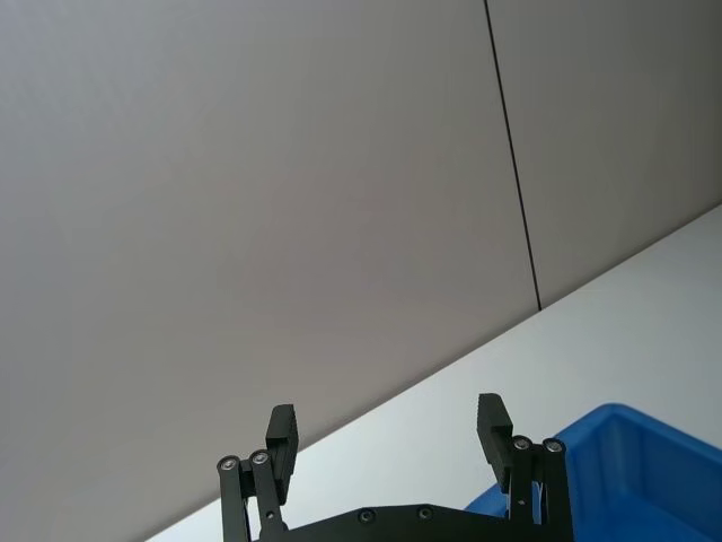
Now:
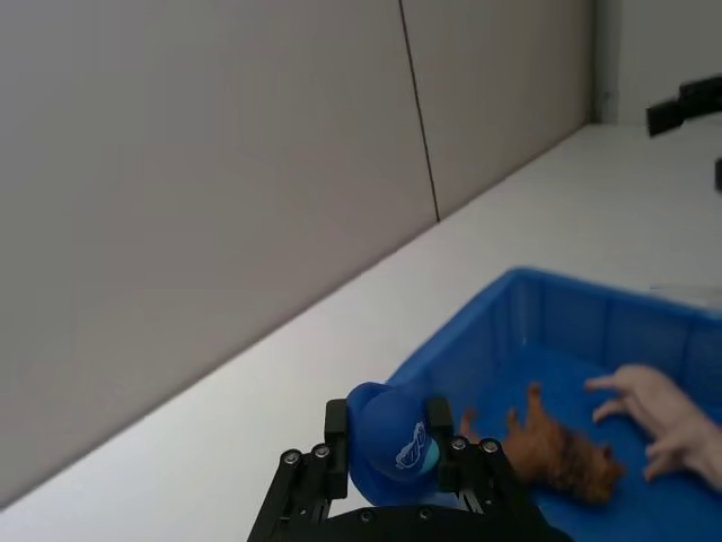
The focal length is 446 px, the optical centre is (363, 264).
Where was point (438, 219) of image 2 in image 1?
[539, 307]
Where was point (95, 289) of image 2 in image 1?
[192, 373]
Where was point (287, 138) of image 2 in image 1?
[377, 232]
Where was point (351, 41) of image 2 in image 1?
[447, 135]
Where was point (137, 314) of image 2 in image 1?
[226, 396]
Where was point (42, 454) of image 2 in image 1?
[137, 517]
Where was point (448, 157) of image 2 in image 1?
[553, 242]
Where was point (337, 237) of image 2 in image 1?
[425, 326]
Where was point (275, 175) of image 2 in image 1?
[364, 268]
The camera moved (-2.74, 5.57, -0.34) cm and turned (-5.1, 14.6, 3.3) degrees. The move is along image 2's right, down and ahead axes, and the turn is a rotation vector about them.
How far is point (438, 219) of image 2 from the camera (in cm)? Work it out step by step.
Same point in image 1: (539, 307)
Lens distortion: small
With the camera's turn undone = (539, 307) rotated by (5.1, -14.6, -3.3) degrees = (418, 259)
Parallax in y = 259 − 219 = 40 px
Pixels from centre = 259 − 264 = -5 px
Depth = (focal length × move down − pixels from centre × move ahead) / parallax = (446 × 5.57 − (-5) × (-0.34)) / 40 = (2484.22 − 1.7) / 40 = 2482.52 / 40 = 62.1 cm
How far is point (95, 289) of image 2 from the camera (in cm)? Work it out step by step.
Same point in image 1: (192, 373)
Lens distortion: small
With the camera's turn undone = (192, 373) rotated by (5.1, -14.6, -3.3) degrees = (56, 358)
Parallax in y = 358 − 289 = 69 px
Pixels from centre = 358 − 264 = 94 px
Depth = (focal length × move down − pixels from centre × move ahead) / parallax = (446 × 5.57 − 94 × (-0.34)) / 69 = (2484.22 − (-31.96)) / 69 = 2516.18 / 69 = 36.5 cm
